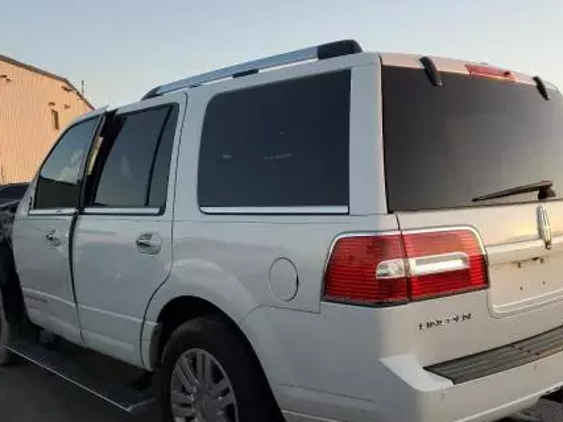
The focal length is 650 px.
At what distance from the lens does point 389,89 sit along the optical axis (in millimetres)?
2553

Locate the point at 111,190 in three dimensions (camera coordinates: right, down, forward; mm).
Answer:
(-1003, -118, 3913)

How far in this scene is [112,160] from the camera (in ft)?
13.1

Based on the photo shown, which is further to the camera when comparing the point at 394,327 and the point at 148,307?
the point at 148,307

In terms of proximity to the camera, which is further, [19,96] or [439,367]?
[19,96]

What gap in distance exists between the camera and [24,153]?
27.8 meters

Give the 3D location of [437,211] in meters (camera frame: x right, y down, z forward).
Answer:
(0.60, 0.00, 2.48)

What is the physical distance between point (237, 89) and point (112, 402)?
5.85 feet

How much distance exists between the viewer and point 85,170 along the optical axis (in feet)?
13.7

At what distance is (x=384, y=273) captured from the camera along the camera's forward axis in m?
2.32

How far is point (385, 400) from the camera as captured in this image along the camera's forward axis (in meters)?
2.32

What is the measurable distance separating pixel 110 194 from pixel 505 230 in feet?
7.63

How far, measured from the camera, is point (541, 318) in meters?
2.83

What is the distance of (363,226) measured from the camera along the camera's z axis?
93.6 inches

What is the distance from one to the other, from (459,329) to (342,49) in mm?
1254

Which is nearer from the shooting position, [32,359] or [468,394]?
[468,394]

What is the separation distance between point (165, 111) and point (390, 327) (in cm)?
189

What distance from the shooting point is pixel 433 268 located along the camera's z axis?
239 centimetres

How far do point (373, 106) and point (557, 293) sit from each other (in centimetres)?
130

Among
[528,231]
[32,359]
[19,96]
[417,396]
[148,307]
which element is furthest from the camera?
[19,96]

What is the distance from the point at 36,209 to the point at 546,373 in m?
3.66

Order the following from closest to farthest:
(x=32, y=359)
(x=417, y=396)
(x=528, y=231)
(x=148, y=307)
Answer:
(x=417, y=396)
(x=528, y=231)
(x=148, y=307)
(x=32, y=359)

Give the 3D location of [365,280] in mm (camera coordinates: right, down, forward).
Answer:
(308, 252, 2340)
